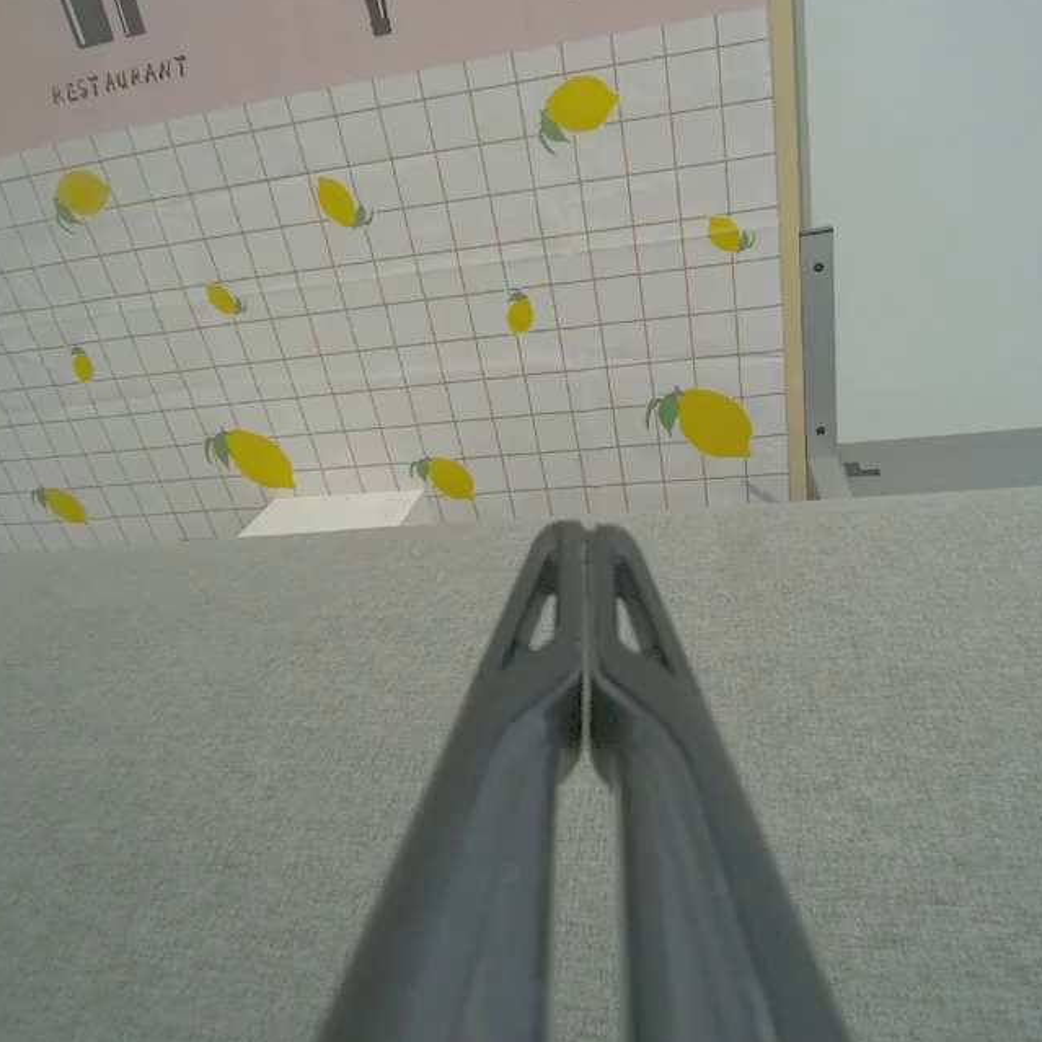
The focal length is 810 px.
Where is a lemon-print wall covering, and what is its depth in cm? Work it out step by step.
Position in the image: (398, 281)
Endpoints: (272, 96), (314, 493)
Span in the image = √((314 − 272)² + (493 − 96)²) = 399 px
Physical span ≈ 48.2 cm
Depth = focal length × physical span / span in the image = 810 × 48.2 / 399 = 97.8 cm
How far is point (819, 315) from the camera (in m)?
1.00
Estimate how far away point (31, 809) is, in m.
0.30
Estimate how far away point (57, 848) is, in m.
0.28
